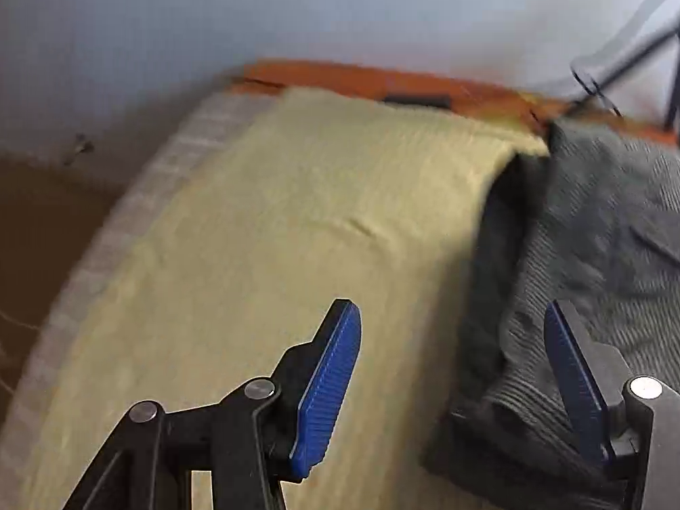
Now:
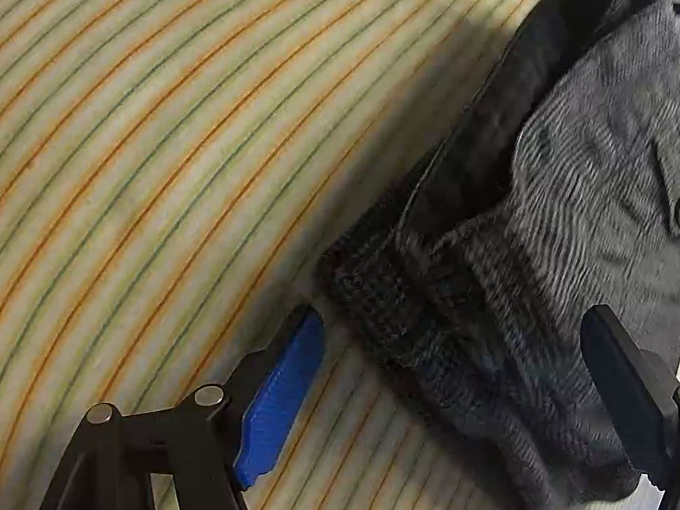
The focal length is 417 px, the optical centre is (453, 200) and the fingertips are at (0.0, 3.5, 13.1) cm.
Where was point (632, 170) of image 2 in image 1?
[623, 269]
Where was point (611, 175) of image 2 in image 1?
[604, 289]
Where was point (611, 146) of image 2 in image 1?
[592, 270]
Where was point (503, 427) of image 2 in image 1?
[576, 504]
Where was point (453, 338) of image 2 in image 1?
[519, 462]
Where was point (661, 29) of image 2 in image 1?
[578, 155]
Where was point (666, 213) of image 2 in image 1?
out of view
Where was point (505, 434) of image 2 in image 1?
[581, 508]
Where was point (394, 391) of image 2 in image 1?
[505, 507]
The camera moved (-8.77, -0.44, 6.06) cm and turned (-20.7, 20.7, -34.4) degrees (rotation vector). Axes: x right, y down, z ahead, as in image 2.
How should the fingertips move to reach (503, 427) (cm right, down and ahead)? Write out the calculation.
Same point in image 1: (576, 504)
Lens distortion: too large to triangulate
Depth ~ 12.2 cm
Right of the camera ~ 1.6 cm
Down from the camera ~ 7.5 cm
Offset = (right, down, depth) - fingertips = (1.6, 7.5, 12.2) - (0.0, 3.5, 13.1) = (1.6, 4.0, -0.9) cm
Would the fingertips close on that exact spot? no
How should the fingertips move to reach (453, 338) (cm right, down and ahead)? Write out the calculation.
Same point in image 1: (519, 462)
Lens distortion: too large to triangulate
Depth ~ 11.4 cm
Right of the camera = (x - centre x) * depth / focal length = (453 - 453) * 11.4 / 417 = 0.0 cm
Down from the camera = (y - centre y) * depth / focal length = (338 - 200) * 11.4 / 417 = 3.8 cm
Offset = (right, down, depth) - fingertips = (0.0, 3.8, 11.4) - (0.0, 3.5, 13.1) = (0.0, 0.3, -1.7) cm
Would the fingertips close on that exact spot? yes
